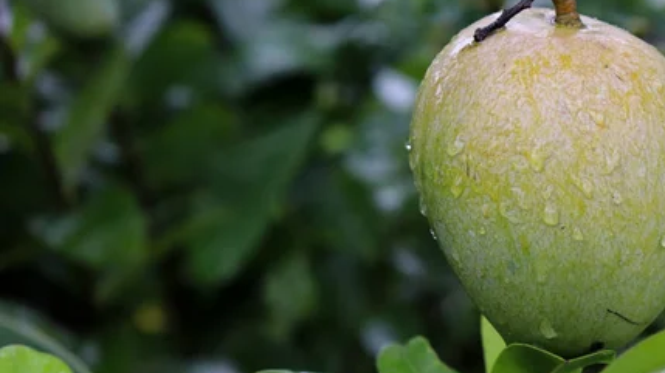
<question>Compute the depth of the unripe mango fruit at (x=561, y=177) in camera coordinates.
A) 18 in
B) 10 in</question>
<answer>A</answer>
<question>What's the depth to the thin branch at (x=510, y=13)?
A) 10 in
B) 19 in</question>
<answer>B</answer>
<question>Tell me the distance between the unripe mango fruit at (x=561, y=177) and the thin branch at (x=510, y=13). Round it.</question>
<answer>2 in.</answer>
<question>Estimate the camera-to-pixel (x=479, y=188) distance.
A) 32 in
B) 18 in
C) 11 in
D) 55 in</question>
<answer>B</answer>
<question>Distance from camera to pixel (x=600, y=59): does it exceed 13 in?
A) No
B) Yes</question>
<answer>B</answer>
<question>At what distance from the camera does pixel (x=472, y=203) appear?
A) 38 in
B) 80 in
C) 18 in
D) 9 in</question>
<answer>C</answer>
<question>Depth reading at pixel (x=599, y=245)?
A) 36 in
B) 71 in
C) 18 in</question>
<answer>C</answer>
